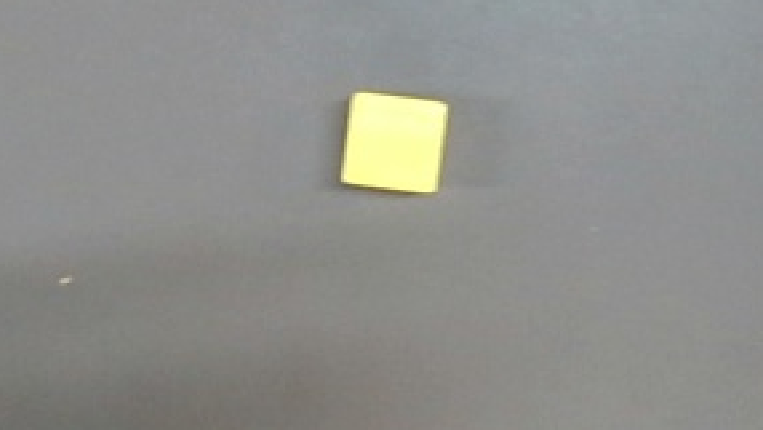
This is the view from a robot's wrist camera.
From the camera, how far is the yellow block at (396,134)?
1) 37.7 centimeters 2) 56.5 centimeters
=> 2
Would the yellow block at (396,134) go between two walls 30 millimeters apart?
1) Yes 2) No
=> 2
